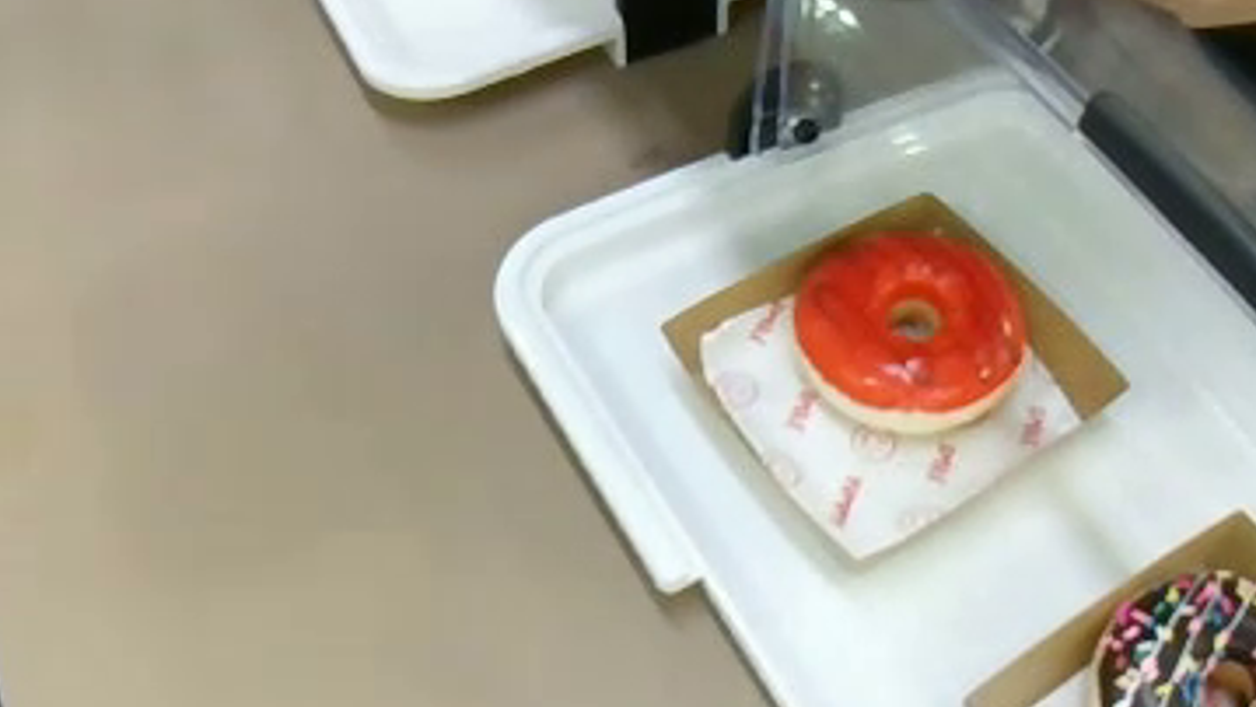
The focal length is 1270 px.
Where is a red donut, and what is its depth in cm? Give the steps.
Location: (911, 316)
Endpoints: (795, 332), (1023, 332)
Span in pixels = 1023 - 795 = 228 px
Physical span ≈ 9.1 cm
Distance = focal length * physical span / span in pixels = 1270 * 9.1 / 228 = 50.7 cm
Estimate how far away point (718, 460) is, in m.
0.496
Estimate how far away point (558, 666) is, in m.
0.455
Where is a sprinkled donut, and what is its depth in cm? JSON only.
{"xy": [1222, 705], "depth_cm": 41.5}
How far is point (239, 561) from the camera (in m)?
0.469
